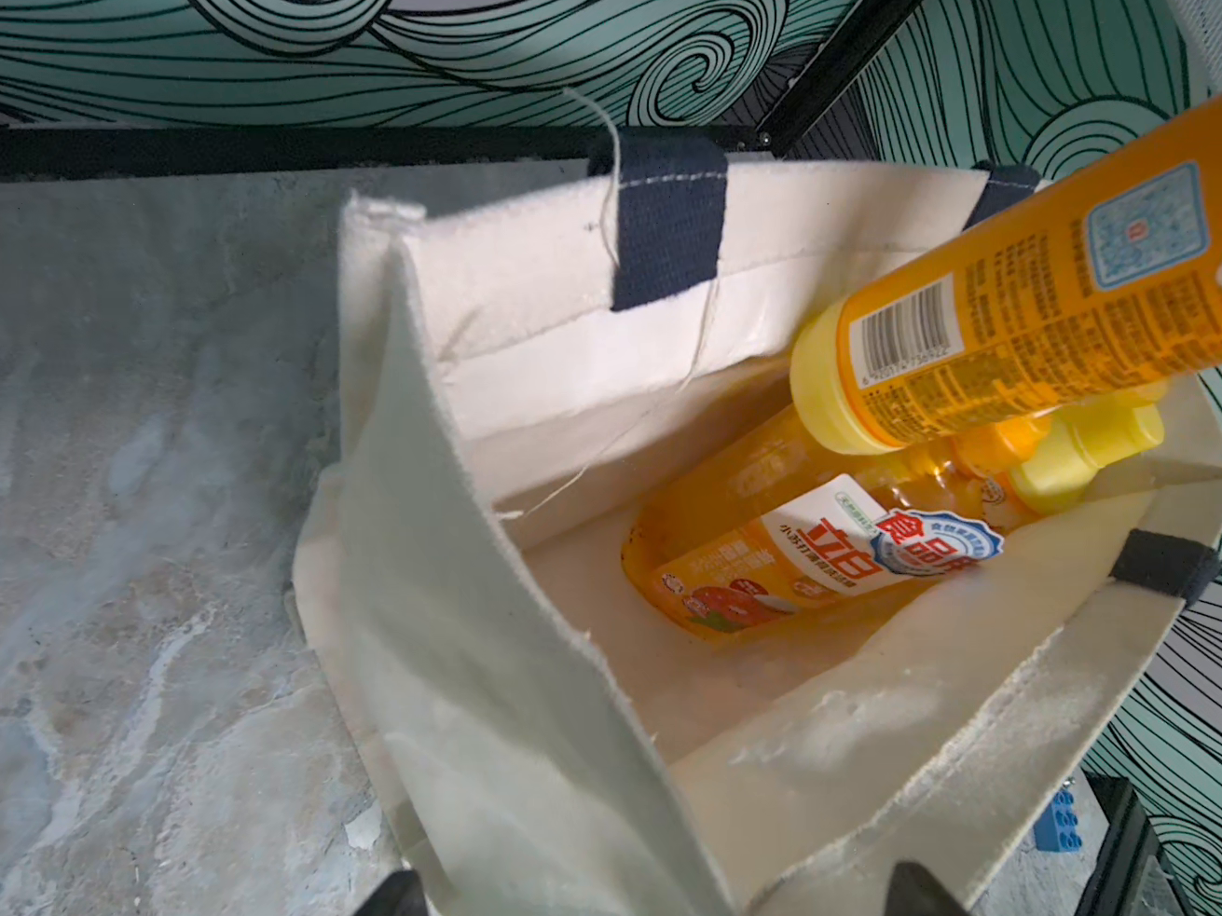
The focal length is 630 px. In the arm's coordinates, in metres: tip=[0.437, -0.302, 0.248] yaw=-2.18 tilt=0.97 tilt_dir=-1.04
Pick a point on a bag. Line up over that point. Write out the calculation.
Bag: pixel (826, 772)
Spot straight below the gripper: (384, 831)
Error right in the image ≈ 0.084 m
Error up in the image ≈ 0.018 m
Image right, in the arm's axes = (cos(yaw), sin(yaw)) = (cos(-2.18), sin(-2.18)) = (-0.572, -0.820)
Image up, in the arm's axes = (-sin(yaw), cos(yaw)) = (0.820, -0.572)
Move = error right × image right + error up × image up = 0.084 × (-0.572, -0.820) + 0.018 × (0.820, -0.572) = (-0.033, -0.079) m
Goal = tip + move = (0.437, -0.302) + (-0.033, -0.079) = (0.404, -0.381) m
Distance to move = √((-0.033)² + (-0.079)²) = 0.086 m
Lined up already (within 0.02 m)? 0.086 ≥ 0.02, so no
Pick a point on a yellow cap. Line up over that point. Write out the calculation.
Yellow cap: pixel (1105, 431)
Spot straight below the gripper: (384, 831)
Error right in the image ≈ 0.240 m
Error up in the image ≈ 0.152 m
Image right, in the arm's axes = (cos(yaw), sin(yaw)) = (cos(-2.18), sin(-2.18)) = (-0.572, -0.820)
Image up, in the arm's axes = (-sin(yaw), cos(yaw)) = (0.820, -0.572)
Move = error right × image right + error up × image up = 0.240 × (-0.572, -0.820) + 0.152 × (0.820, -0.572) = (-0.013, -0.284) m
Goal = tip + move = (0.437, -0.302) + (-0.013, -0.284) = (0.424, -0.586) m
Distance to move = √((-0.013)² + (-0.284)²) = 0.284 m
Lined up already (within 0.02 m)? 0.284 ≥ 0.02, so no
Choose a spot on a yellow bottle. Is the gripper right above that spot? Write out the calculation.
Yellow bottle: pixel (900, 516)
Spot straight below the gripper: (384, 831)
Error right in the image ≈ 0.148 m
Error up in the image ≈ 0.109 m
Image right, in the arm's axes = (cos(yaw), sin(yaw)) = (cos(-2.18), sin(-2.18)) = (-0.572, -0.820)
Image up, in the arm's axes = (-sin(yaw), cos(yaw)) = (0.820, -0.572)
Move = error right × image right + error up × image up = 0.148 × (-0.572, -0.820) + 0.109 × (0.820, -0.572) = (0.005, -0.184) m
Goal = tip + move = (0.437, -0.302) + (0.005, -0.184) = (0.442, -0.486) m
Distance to move = √(0.005² + (-0.184)²) = 0.184 m
Lined up (within 0.02 m)? 0.184 ≥ 0.02, so no
